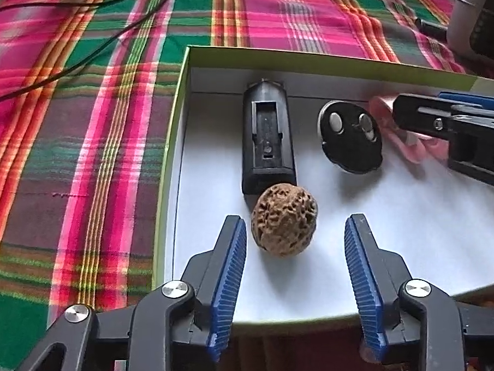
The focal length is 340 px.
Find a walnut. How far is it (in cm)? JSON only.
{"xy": [284, 215], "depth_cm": 12.9}
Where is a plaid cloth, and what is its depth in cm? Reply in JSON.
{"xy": [14, 212], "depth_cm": 12.7}
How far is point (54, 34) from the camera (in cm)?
22.1
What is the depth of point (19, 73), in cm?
18.5
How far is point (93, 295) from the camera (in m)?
0.115
